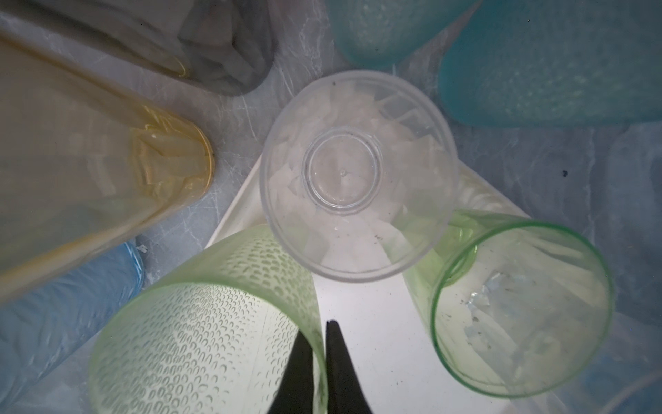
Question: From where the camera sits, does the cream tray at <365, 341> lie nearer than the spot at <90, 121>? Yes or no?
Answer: no

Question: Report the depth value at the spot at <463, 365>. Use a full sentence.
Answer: The spot at <463, 365> has a depth from the camera of 109 mm.

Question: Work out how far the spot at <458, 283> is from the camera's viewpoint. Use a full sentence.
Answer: Measured from the camera, the spot at <458, 283> is 170 mm away.

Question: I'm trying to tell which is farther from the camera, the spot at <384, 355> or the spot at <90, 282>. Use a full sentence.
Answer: Of the spot at <384, 355> and the spot at <90, 282>, the one with the larger depth is the spot at <384, 355>.

